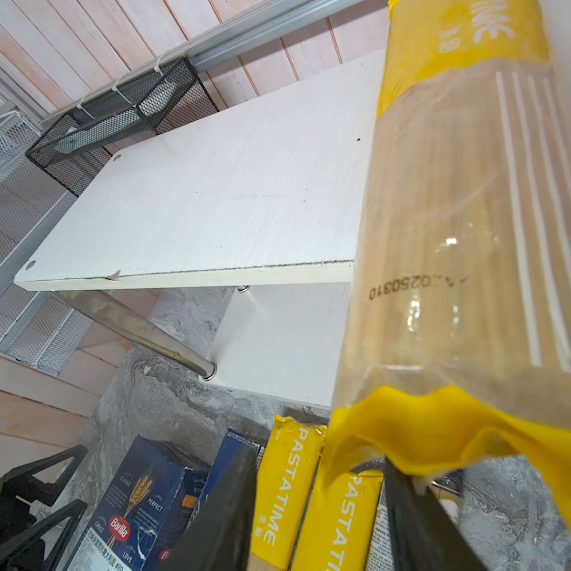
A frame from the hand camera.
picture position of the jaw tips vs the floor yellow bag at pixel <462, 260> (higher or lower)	lower
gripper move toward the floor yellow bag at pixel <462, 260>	right by 0.04 m; up by 0.05 m; forward by 0.01 m
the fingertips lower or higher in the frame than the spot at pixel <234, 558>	higher
